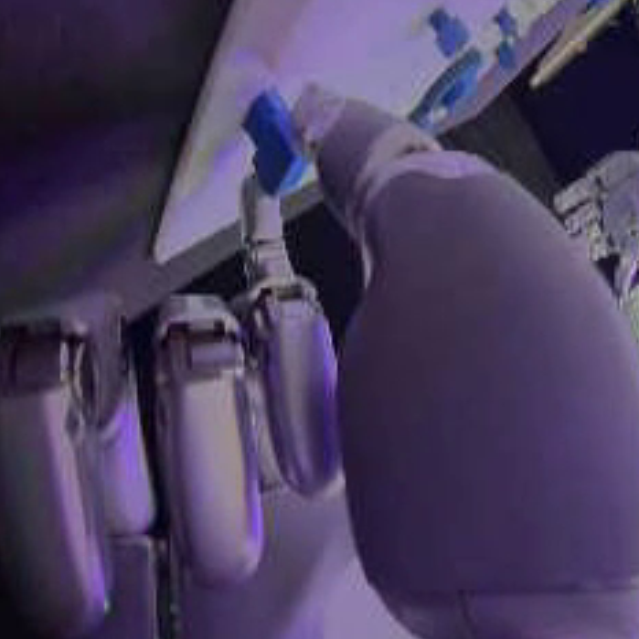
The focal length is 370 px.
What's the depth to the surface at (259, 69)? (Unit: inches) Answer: approx. 4.2 inches
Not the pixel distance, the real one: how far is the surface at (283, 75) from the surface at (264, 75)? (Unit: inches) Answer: approx. 0.4 inches
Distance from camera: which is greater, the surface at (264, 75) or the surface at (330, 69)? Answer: the surface at (330, 69)
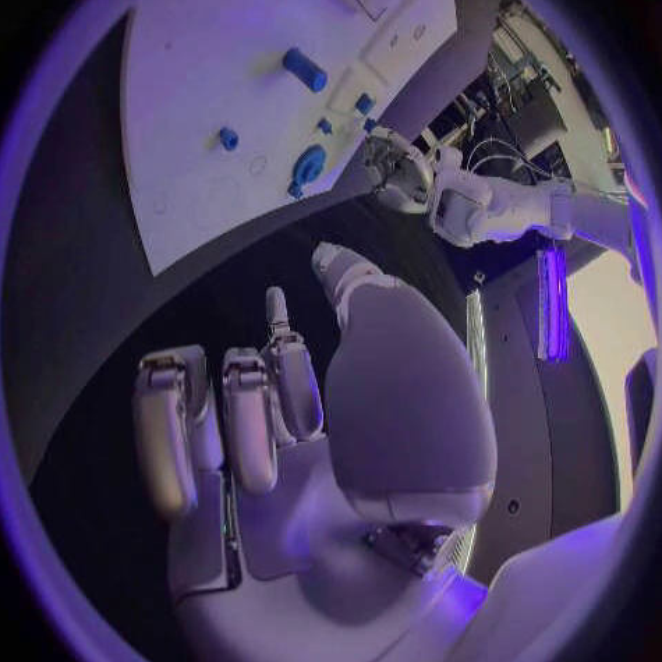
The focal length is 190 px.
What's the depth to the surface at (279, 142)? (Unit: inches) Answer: approx. 6.9 inches
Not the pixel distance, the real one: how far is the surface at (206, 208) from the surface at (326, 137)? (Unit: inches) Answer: approx. 7.6 inches
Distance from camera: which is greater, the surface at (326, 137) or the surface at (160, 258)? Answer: the surface at (326, 137)
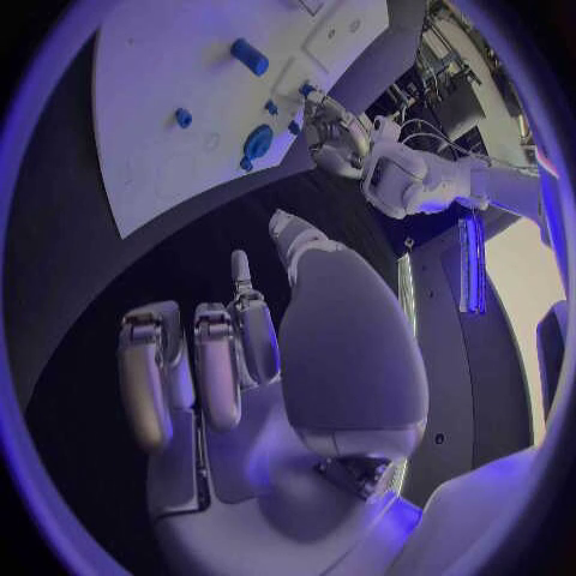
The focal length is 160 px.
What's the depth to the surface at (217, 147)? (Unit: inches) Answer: approx. 7.6 inches
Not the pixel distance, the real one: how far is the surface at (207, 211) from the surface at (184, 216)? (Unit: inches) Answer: approx. 2.7 inches
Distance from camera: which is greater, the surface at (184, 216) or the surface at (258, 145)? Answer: the surface at (184, 216)
